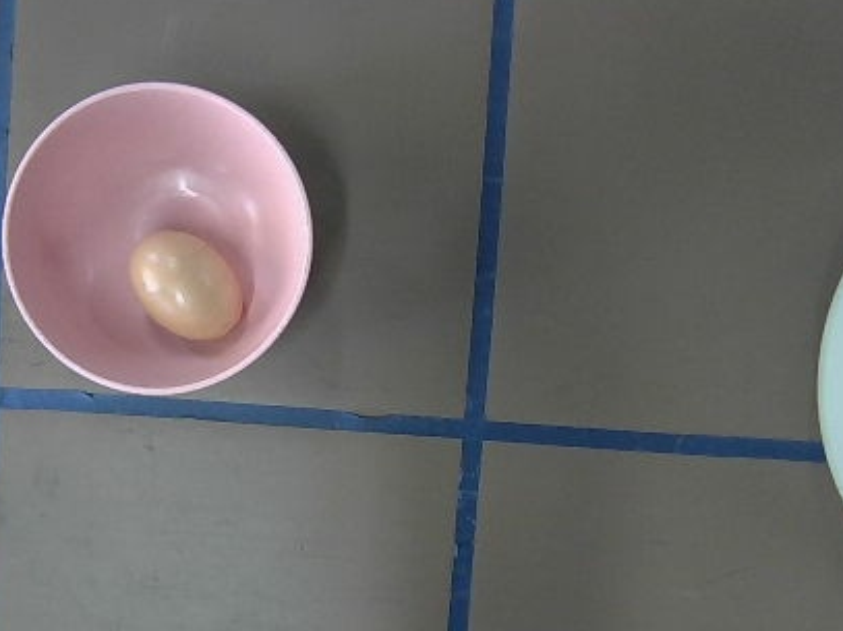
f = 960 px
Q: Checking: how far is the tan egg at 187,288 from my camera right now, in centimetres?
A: Around 42.9 centimetres.
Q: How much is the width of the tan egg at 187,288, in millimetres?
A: Approximately 56 millimetres.
